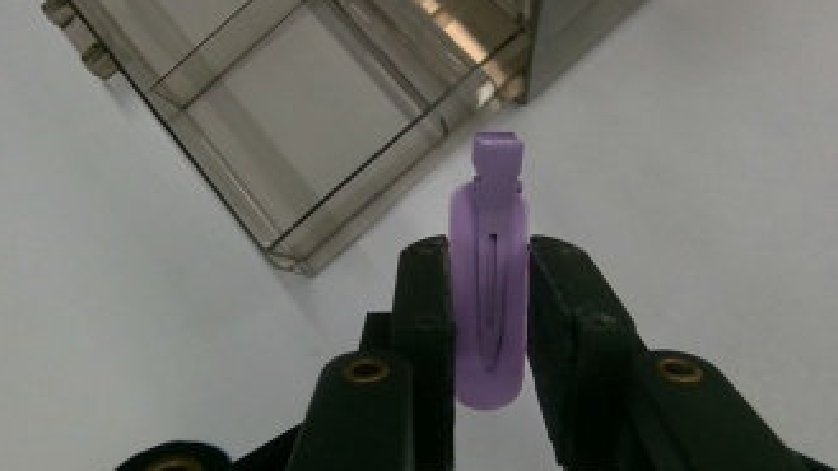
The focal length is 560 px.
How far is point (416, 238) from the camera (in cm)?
18.2
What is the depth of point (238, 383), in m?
0.181
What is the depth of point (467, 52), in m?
0.188
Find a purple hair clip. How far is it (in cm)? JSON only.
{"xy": [487, 294], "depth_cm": 9.8}
